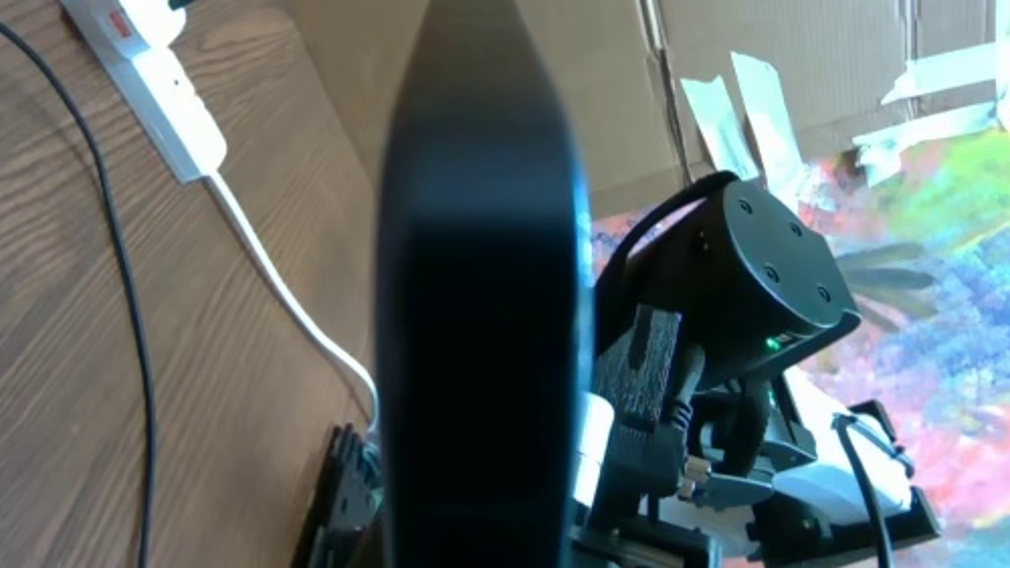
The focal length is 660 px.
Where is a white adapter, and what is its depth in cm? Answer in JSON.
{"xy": [130, 25], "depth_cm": 44.7}
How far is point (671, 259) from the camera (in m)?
0.23
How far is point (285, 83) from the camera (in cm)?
76.7
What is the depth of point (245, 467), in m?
0.51
